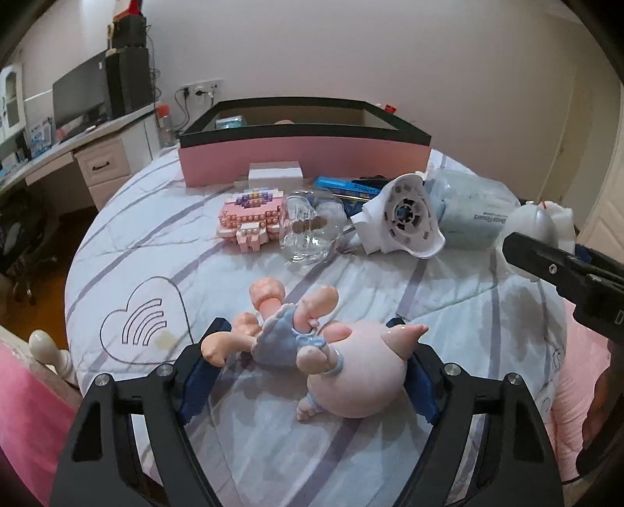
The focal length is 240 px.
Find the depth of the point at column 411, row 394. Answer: 7.7 centimeters
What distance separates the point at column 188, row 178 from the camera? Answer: 21.9 centimeters
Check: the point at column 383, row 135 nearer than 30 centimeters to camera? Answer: Yes
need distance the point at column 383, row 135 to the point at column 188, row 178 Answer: 20.7 centimeters
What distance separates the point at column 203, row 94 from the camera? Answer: 102.7 centimeters
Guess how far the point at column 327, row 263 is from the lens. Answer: 15.1 centimeters
